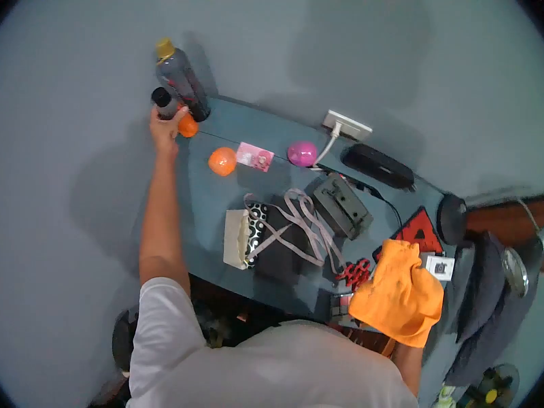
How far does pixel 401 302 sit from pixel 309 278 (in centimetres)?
25.2

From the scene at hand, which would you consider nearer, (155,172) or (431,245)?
(155,172)

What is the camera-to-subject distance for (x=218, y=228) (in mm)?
505

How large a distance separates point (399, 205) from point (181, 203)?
2.043 ft

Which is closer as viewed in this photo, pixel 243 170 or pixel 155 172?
pixel 155 172

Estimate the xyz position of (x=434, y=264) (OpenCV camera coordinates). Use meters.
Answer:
(0.421, 0.155, 0.406)

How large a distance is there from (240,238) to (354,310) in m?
0.265

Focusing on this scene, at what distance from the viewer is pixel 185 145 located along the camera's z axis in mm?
527

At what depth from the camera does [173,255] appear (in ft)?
1.058

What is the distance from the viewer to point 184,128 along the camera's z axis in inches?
19.24

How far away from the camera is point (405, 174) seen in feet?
1.553

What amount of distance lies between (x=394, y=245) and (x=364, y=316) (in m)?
0.133

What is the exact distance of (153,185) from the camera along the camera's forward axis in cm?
34.6

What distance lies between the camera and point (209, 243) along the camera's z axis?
0.500 m

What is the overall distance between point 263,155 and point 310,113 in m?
0.175

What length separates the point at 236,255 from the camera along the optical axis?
42.9 centimetres

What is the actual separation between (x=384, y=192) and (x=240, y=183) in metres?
0.399

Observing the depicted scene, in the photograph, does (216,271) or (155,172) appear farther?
(216,271)

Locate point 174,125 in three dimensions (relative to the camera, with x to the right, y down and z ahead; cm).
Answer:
(-20.7, -16.7, 38.9)

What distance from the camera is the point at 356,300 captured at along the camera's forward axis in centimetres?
30.5

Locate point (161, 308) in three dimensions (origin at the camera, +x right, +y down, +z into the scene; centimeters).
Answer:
(-13.4, 12.8, 20.6)
